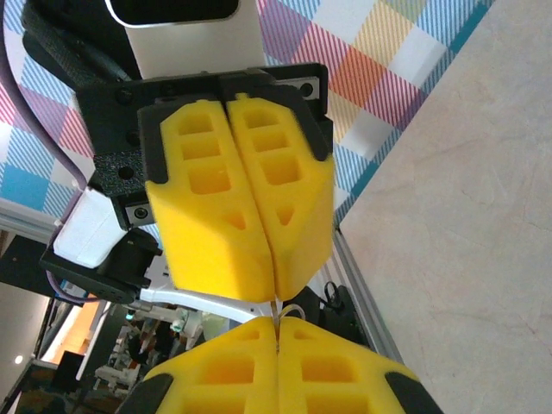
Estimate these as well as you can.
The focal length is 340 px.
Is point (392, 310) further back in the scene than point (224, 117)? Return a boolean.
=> True
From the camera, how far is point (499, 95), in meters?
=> Approximately 0.471 m.
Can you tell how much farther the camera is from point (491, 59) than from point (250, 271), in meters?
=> 0.437 m more distance.
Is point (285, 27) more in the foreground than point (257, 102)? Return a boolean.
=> False
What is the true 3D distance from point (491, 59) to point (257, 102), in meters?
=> Around 0.563 m.
